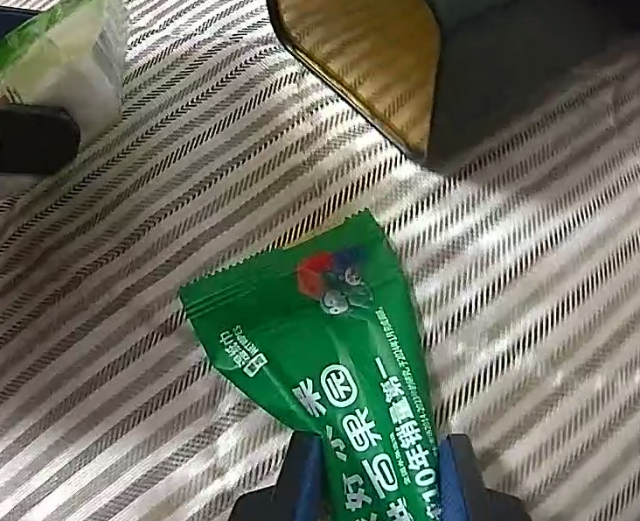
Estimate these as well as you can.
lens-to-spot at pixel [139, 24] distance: 0.203 m
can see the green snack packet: true
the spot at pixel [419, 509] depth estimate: 0.112 m
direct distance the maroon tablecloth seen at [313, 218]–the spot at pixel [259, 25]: no maroon tablecloth in this image
